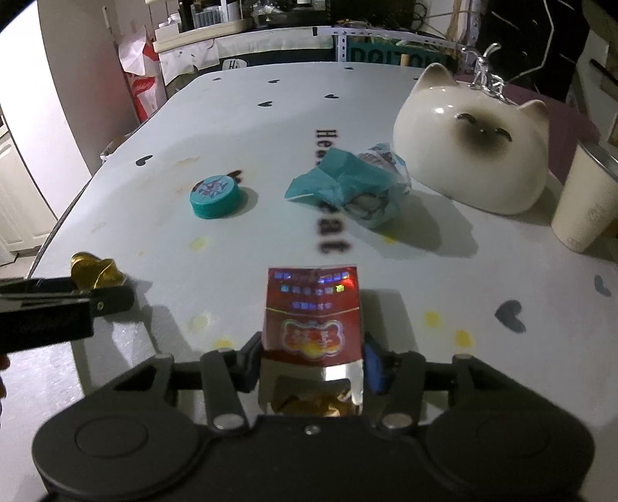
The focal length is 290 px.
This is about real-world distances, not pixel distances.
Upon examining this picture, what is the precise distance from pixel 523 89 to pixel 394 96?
0.59 m

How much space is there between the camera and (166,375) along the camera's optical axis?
73mm

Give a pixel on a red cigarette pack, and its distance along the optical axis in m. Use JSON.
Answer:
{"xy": [313, 324], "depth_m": 0.137}

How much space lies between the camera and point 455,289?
0.19 metres

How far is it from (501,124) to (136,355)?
34.0cm

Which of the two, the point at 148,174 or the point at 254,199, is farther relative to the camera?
the point at 148,174

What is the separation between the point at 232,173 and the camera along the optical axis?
11.45 inches

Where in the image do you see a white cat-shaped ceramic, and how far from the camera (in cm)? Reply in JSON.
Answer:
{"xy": [475, 151], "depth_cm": 20.8}

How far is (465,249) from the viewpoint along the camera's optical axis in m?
0.22

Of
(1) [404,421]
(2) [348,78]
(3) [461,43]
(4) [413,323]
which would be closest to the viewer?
(1) [404,421]

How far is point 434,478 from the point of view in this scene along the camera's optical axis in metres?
0.04

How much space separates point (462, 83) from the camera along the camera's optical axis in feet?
0.69

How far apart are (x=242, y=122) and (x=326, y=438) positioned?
0.43 m

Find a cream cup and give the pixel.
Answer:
(583, 201)

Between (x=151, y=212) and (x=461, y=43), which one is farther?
(x=461, y=43)

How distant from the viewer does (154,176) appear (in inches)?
11.87

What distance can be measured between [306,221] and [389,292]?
0.303 feet

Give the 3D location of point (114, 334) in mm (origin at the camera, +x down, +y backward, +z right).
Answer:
(49, -174, -151)

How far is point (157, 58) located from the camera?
0.72 m

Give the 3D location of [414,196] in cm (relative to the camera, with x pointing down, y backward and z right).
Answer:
(-6.9, -25.9, 9.5)
